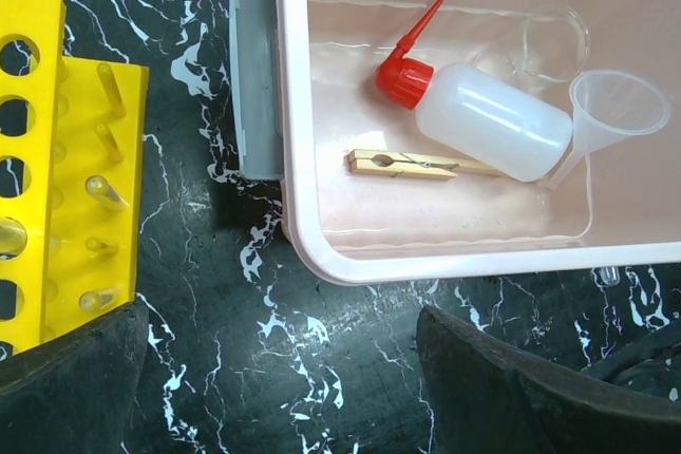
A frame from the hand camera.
How far do the fingertips need to slide left or right to match up with the funnel @ column 620, row 106?
(a) right 25.8 cm (b) left 25.8 cm
a
Please estimate how far the funnel @ column 620, row 106 lies ahead of the gripper tips along its pointing axis.
(a) 22.9 cm (b) 43.8 cm
a
